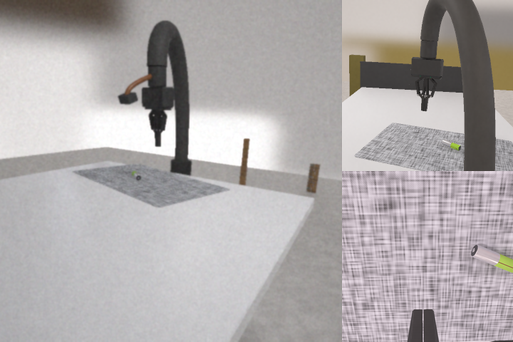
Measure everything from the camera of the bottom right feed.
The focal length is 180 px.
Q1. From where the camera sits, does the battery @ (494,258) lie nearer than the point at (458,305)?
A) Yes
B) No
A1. A

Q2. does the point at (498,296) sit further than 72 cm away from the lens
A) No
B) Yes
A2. A

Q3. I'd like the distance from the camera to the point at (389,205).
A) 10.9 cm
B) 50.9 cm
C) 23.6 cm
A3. C

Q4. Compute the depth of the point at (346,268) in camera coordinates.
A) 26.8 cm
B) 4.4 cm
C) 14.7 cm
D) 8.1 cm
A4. A

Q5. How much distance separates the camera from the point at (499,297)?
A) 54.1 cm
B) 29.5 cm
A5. B

